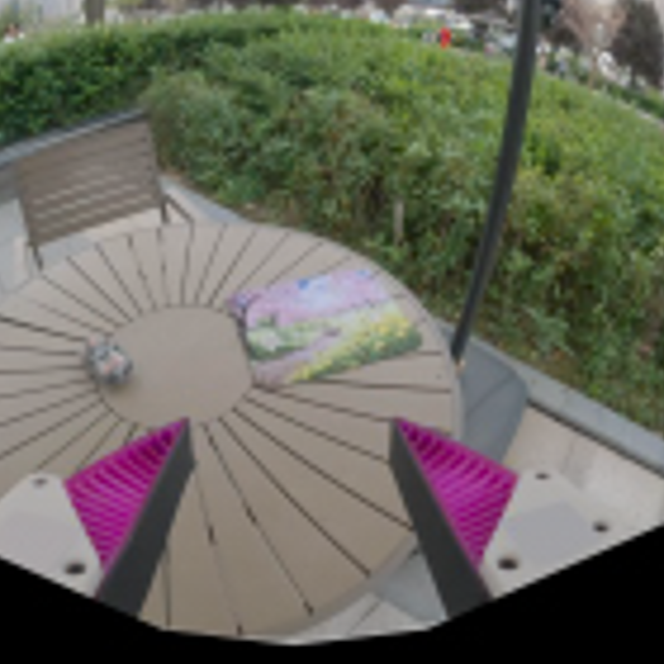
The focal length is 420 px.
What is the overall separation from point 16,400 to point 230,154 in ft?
7.80

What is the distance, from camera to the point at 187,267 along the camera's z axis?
75.5 cm

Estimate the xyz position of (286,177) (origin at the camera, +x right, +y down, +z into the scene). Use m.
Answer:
(-0.259, -0.904, 2.318)

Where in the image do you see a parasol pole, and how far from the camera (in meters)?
(519, 97), 0.750 meters

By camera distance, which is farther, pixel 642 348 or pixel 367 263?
pixel 642 348

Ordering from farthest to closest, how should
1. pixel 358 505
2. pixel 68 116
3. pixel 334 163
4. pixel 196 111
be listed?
pixel 68 116 → pixel 196 111 → pixel 334 163 → pixel 358 505

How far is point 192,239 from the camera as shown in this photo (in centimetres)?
82.4

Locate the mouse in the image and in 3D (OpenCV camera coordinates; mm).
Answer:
(111, 358), at (-319, 47, 547)

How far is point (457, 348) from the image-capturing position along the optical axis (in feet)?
4.40

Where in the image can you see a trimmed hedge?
(381,120)

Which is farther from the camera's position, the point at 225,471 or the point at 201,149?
the point at 201,149

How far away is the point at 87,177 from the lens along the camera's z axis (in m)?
1.08

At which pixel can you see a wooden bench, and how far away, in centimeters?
[78,182], 107.2 centimeters

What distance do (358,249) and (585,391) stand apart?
1.35 m

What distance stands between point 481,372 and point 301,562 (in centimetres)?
123.2

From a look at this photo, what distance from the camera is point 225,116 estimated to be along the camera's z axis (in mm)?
2348

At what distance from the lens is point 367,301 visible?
0.72 meters

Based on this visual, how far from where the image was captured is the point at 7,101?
2179mm

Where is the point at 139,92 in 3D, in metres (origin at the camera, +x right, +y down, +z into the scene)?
(-1.742, -2.147, 3.028)

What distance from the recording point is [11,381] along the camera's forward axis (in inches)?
19.69

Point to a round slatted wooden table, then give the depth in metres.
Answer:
(234, 471), 0.476 metres

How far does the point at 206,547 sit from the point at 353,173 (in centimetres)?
196.0
